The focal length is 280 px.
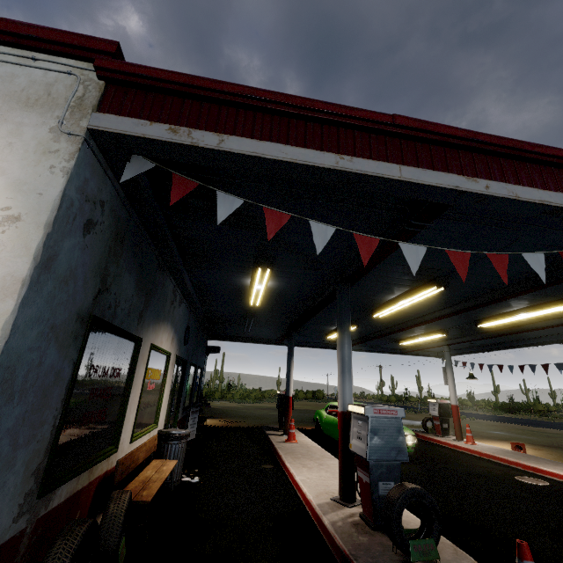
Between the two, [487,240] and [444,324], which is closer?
[487,240]

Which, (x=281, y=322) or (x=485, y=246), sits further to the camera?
(x=281, y=322)

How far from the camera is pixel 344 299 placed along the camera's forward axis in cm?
577

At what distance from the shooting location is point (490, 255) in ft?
10.4

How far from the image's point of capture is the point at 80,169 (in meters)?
2.47

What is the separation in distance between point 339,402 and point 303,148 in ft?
14.3

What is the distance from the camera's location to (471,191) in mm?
3000

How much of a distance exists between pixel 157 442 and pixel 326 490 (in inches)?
133

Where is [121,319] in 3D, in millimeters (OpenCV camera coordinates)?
(-2090, 501, 3686)

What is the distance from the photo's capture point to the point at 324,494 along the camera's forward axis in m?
4.95

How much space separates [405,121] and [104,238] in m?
3.49

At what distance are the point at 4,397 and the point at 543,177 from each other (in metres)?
5.51

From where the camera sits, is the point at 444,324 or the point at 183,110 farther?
the point at 444,324

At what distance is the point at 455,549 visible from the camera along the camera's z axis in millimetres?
3441

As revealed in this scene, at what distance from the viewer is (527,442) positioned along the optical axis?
1258 cm

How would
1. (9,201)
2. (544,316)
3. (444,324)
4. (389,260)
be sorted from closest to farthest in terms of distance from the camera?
(9,201) → (389,260) → (544,316) → (444,324)

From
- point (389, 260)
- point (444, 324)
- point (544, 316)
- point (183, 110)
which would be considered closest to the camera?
point (183, 110)

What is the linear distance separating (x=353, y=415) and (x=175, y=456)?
3649mm

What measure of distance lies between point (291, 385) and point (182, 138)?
10115 millimetres

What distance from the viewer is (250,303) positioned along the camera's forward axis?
26.9 ft

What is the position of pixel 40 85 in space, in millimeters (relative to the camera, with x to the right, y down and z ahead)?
(-2193, -1778, 2557)

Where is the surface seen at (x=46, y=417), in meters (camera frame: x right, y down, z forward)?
(-1.98, 1.14, 2.37)

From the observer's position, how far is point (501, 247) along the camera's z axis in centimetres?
468
